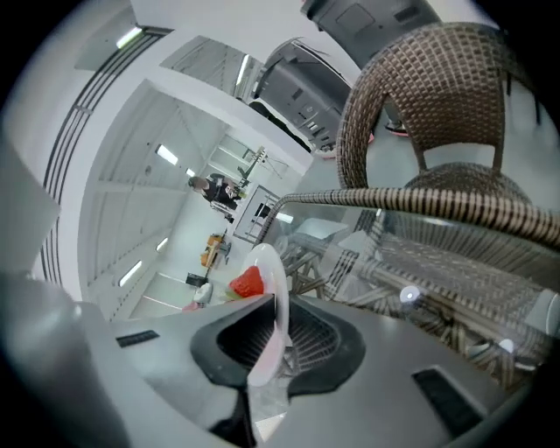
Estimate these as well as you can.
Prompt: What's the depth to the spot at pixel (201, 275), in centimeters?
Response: about 533.2 centimeters

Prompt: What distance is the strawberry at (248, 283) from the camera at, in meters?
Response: about 0.132 meters

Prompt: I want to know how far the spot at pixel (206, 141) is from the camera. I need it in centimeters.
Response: about 388.2 centimeters

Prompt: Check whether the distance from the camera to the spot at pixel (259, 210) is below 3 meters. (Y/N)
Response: Y

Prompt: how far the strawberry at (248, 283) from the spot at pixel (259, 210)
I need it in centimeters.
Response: about 139.0 centimeters

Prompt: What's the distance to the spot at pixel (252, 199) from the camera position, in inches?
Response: about 55.3 inches

